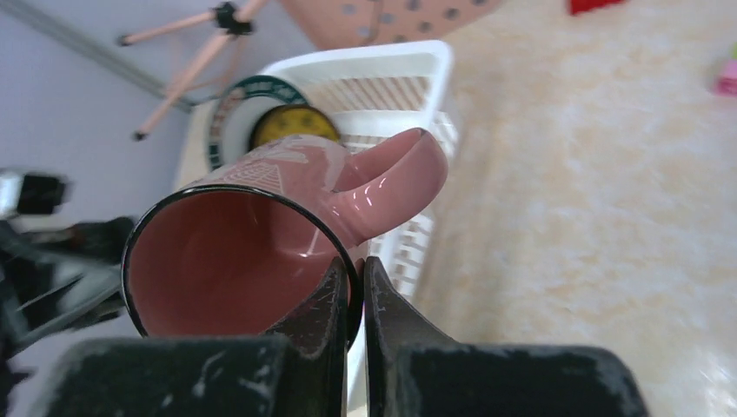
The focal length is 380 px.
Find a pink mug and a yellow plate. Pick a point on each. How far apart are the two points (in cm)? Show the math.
Pink mug: pixel (234, 247), depth ≈ 18.0 cm
Yellow plate: pixel (293, 119), depth ≈ 53.2 cm
Gap in the image plane ≈ 15.3 cm
Depth gap = 53.2 - 18.0 = 35.2 cm
Total distance = √(gap in the image plane² + depth gap²) = √(15.3² + 35.2²) = 38.4 cm
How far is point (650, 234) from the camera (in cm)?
37.5
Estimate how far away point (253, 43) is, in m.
0.710
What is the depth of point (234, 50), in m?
0.723
